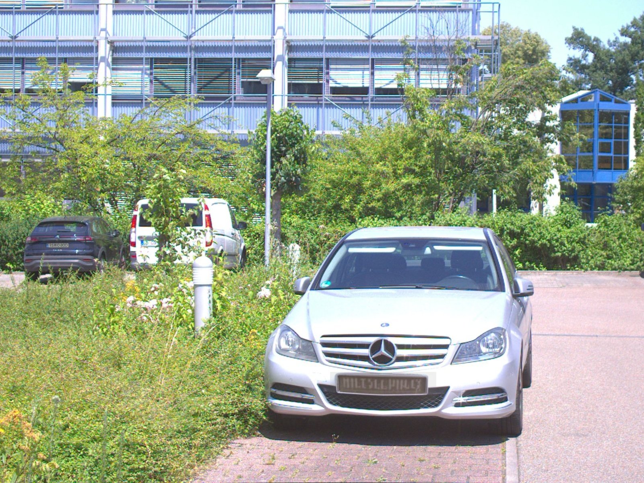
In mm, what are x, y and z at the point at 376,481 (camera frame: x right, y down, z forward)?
(319, 1404, 8104)

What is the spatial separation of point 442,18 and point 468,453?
37514 mm

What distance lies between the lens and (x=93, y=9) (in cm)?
4692

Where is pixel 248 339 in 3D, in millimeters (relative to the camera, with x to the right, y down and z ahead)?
(-593, 792, 11186)

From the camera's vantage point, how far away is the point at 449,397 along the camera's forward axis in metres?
8.98

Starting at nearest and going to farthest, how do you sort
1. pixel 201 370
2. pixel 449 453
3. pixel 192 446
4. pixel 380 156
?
pixel 192 446, pixel 449 453, pixel 201 370, pixel 380 156

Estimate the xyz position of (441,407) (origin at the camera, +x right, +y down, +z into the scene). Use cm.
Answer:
(78, 107, 899)

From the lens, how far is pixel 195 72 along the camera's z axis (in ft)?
173

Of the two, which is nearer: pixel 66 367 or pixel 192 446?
pixel 192 446

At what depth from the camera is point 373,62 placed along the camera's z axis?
150 ft

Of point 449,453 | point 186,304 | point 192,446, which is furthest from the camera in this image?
point 186,304

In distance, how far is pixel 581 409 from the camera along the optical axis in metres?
11.0

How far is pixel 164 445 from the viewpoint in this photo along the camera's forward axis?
7.45 meters

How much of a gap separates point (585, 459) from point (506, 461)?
546 millimetres

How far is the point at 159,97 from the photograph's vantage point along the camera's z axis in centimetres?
4651

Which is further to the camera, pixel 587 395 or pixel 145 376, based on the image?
pixel 587 395

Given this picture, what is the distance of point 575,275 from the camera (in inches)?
1275

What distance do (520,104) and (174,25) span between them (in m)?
14.6

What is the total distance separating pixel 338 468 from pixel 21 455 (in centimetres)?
303

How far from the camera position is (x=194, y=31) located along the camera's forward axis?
4644 cm

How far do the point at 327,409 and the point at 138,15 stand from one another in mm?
39007

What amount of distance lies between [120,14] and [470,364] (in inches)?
1532
